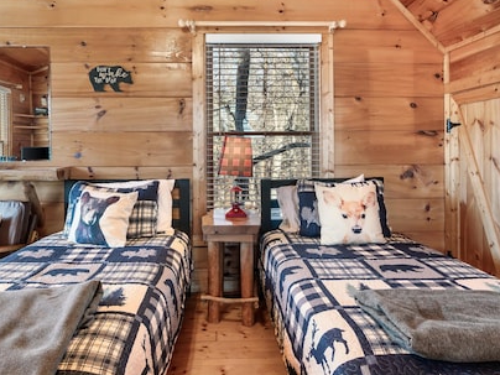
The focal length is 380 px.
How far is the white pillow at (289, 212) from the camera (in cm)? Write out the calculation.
Edge pixels: (286, 185), (290, 232)
Physical size ≈ 35.0 cm
Size in pixels = √((290 - 286)² + (232 - 185)²) = 47 px
Depth = focal length × physical size / size in pixels = 380 × 35.0 / 47 = 283.0 cm
